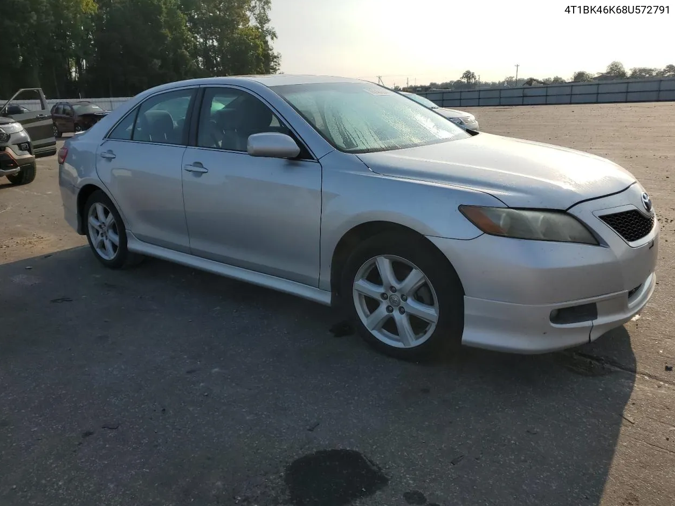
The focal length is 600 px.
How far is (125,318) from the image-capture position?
4.32 metres

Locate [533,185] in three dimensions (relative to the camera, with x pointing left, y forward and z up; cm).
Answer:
(-102, 309, 35)

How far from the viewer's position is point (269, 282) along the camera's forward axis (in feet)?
13.3

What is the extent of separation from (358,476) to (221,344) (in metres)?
1.62

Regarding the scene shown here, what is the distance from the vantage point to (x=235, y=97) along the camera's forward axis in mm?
4308

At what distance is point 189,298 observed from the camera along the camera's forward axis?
15.4ft

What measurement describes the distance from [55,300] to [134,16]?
194 ft

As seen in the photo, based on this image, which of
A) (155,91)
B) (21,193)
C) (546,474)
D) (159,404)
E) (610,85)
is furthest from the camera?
(610,85)

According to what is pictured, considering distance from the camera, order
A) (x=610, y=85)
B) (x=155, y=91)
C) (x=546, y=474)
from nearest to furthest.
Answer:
(x=546, y=474) < (x=155, y=91) < (x=610, y=85)

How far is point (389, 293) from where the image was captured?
3.42 metres

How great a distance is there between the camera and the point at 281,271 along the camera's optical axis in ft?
13.0

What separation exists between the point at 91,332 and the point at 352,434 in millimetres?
2192

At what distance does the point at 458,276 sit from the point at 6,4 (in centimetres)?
4999

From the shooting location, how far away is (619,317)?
10.2 feet

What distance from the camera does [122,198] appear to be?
16.5ft

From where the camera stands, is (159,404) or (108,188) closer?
(159,404)

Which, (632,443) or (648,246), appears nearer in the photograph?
(632,443)

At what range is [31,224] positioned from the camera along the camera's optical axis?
741 cm

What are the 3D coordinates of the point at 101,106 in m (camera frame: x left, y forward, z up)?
(14.77, 37.30, 9.15)

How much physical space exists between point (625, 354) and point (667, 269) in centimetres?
179

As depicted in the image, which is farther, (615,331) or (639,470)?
(615,331)

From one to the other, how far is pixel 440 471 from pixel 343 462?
41 cm

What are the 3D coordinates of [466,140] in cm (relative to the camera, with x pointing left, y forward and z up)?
(-91, 422, 80)
